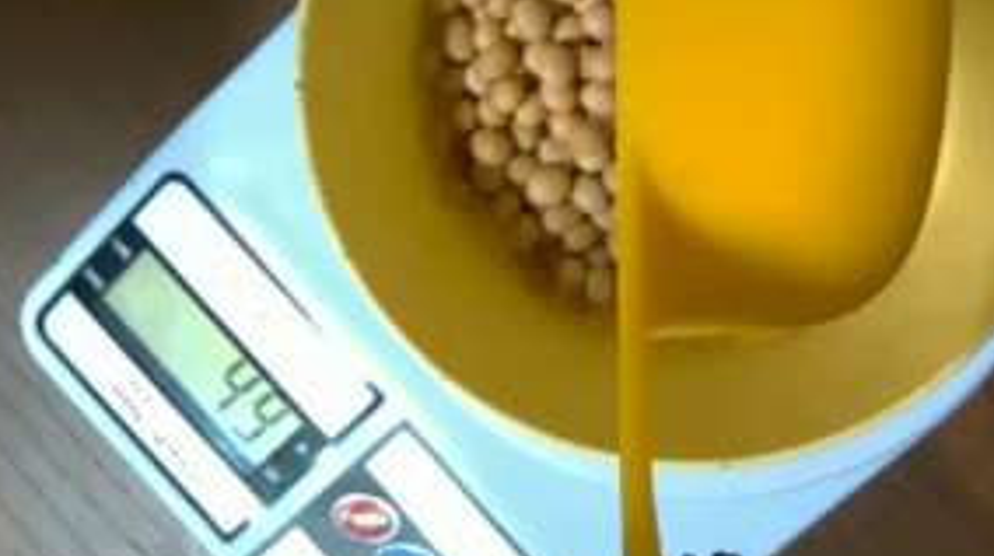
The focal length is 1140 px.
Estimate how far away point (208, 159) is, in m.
0.240
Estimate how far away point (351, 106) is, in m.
0.184
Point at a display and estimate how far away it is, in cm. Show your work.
Location: (159, 312)
Edge pixels: (124, 273), (282, 447)
Apparent span = sqrt((282 - 124)^2 + (447 - 273)^2) = 235 px
Actual span ≈ 5.2 cm
Distance from the camera = focal length * actual span / apparent span = 1140 * 5.2 / 235 = 25.2 cm
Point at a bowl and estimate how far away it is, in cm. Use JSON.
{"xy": [764, 400], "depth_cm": 18.6}
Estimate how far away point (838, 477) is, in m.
0.234
